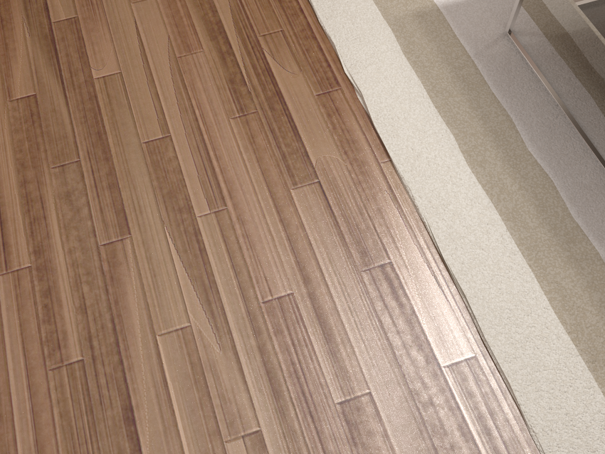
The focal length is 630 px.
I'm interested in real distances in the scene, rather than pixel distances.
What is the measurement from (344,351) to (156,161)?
74cm

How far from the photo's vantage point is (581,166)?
171 centimetres

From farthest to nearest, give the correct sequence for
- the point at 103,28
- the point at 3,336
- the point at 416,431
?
the point at 103,28, the point at 3,336, the point at 416,431

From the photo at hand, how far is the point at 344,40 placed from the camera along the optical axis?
194cm

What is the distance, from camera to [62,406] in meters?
1.39

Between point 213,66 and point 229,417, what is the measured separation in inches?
41.3

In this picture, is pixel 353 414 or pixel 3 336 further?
pixel 3 336

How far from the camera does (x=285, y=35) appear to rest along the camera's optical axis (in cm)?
197

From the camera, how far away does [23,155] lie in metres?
1.74

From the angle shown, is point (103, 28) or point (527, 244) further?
point (103, 28)

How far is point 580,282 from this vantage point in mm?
1532

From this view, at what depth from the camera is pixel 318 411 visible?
1388 mm

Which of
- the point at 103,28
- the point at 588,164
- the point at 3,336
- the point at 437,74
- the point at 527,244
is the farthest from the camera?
the point at 103,28

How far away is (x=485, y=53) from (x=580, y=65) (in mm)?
275

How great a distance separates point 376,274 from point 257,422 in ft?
1.50

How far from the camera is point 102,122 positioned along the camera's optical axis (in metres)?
1.80

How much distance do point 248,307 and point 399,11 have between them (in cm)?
109

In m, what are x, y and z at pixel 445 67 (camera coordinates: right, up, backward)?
(0.42, 0.47, -1.88)

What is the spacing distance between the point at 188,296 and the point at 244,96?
0.64 metres

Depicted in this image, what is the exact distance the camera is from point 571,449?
1.34 m

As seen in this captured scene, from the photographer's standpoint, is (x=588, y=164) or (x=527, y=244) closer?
(x=527, y=244)

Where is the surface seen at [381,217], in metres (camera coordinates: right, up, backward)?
(0.20, 0.02, -1.64)

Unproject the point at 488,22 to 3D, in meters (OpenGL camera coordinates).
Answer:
(0.57, 0.63, -1.98)
